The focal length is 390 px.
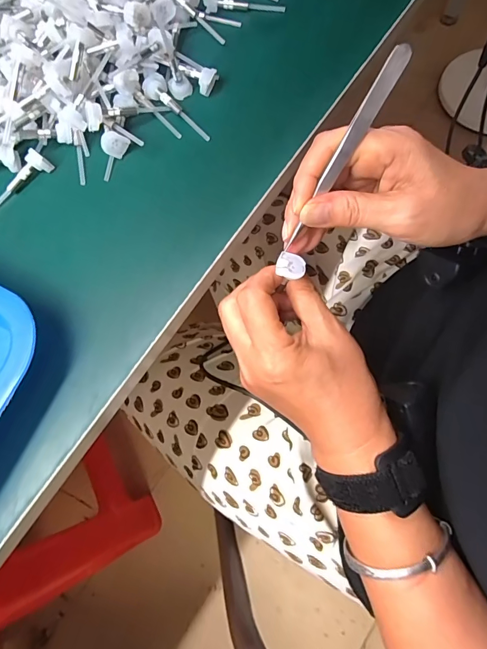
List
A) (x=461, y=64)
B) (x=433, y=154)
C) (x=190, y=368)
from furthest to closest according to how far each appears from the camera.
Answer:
(x=461, y=64)
(x=190, y=368)
(x=433, y=154)

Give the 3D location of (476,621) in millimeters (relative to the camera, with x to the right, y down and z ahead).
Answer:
(124, 154, 237)

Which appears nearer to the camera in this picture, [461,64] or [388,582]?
[388,582]

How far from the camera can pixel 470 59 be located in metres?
0.924

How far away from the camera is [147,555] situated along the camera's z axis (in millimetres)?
941

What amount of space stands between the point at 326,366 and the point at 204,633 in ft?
3.010

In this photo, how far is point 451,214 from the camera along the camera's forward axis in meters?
0.213

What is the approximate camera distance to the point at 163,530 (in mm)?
940

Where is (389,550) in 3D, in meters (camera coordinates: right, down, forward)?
(0.082, 0.123, 0.245)

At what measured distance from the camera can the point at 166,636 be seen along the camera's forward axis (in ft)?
3.052

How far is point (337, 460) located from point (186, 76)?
28.9 cm

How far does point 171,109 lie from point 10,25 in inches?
5.15

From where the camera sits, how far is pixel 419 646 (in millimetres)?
239

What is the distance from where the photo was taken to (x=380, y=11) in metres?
0.276

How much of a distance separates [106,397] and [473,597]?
0.776ft

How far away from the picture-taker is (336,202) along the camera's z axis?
0.220 m

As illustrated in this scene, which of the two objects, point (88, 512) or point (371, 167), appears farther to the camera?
point (88, 512)

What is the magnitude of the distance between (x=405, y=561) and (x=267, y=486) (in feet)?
0.639

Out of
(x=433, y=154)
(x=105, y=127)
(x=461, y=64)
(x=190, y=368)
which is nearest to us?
(x=433, y=154)

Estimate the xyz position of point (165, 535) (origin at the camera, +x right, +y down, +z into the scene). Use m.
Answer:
(-0.170, 0.443, 0.940)

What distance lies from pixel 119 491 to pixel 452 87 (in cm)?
121.5

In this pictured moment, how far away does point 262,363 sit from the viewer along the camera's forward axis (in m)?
0.229

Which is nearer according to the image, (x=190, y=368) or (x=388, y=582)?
(x=388, y=582)
